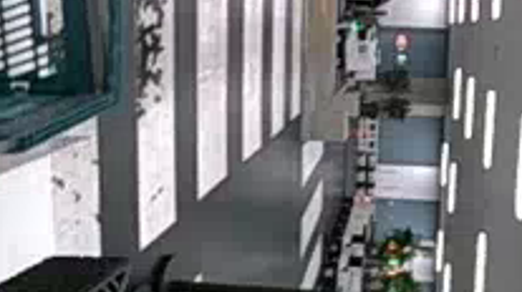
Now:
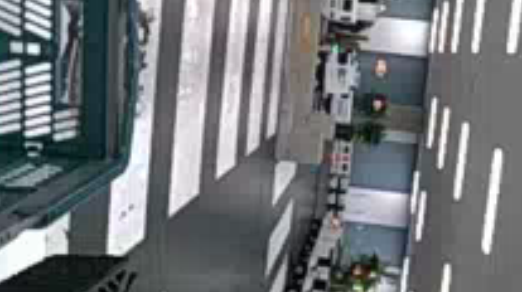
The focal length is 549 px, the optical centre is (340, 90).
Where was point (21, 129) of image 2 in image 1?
[4, 68]
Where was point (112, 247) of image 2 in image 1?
[144, 231]
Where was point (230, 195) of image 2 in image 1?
[259, 176]
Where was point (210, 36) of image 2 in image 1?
[226, 17]
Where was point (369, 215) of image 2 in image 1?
[400, 190]
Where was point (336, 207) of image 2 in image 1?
[366, 184]
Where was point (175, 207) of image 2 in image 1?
[204, 190]
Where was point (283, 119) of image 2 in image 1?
[306, 99]
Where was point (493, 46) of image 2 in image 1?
[514, 10]
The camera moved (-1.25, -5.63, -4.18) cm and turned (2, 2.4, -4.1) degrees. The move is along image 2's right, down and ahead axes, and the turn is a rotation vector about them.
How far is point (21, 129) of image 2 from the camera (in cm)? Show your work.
Same point in image 1: (4, 68)
Lens distortion: small
Corrected for the turn = (4, 68) rotated by (-2, -2.4, 4.1) degrees = (-26, 61)
Shift in y = 61 − 129 = -68 px
Pixels from centre = 61 − 90 = -29 px
Depth = (focal length × move down − pixels from centre × move ahead) / shift = (549 × (-5.63) − (-29) × (-4.18)) / (-68) = (-3090.87 − 121.22) / (-68) = -3212.09 / (-68) = 47.2 cm
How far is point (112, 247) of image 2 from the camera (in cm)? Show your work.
Same point in image 1: (144, 231)
Lens distortion: small
Corrected for the turn = (144, 231) rotated by (-2, -2.4, 4.1) degrees = (105, 238)
Shift in y = 238 − 247 = -9 px, too small to triangulate
Depth by eye ≈ 250.8 cm
